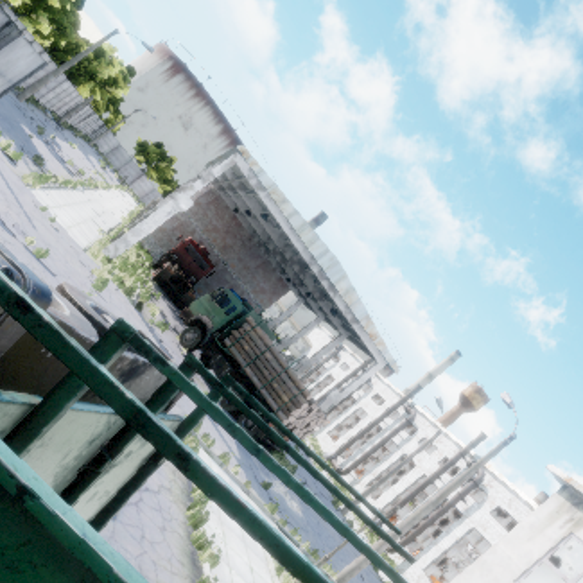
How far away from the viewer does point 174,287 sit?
39.2 meters

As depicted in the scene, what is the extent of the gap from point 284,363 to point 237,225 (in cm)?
2461

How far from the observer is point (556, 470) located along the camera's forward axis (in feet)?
51.3

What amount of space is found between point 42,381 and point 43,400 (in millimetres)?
621

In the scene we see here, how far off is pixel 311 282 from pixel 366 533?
1958 centimetres

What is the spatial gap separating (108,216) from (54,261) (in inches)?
1003

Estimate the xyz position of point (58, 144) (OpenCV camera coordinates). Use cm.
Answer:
(-1798, -1115, 4964)

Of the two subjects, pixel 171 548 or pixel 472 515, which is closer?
pixel 171 548

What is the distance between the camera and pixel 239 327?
1148 inches

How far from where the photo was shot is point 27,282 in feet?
10.5

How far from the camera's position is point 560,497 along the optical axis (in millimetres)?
15240

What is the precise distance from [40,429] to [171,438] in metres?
1.90

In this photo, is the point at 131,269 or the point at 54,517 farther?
the point at 131,269

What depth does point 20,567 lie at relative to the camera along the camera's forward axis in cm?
104

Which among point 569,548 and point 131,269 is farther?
point 131,269

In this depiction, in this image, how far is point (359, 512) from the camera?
452 cm

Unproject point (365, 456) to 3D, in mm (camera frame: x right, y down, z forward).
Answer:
(7538, 16714, 55410)

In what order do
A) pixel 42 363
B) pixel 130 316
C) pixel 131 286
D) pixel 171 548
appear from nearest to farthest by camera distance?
pixel 42 363, pixel 171 548, pixel 130 316, pixel 131 286

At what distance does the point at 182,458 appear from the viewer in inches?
75.6

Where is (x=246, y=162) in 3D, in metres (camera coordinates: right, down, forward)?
(-1.89, -5.85, 28.35)

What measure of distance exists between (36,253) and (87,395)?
14.3 m

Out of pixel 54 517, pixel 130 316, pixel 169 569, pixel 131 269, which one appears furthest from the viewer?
pixel 131 269

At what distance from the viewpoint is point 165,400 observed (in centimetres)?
494
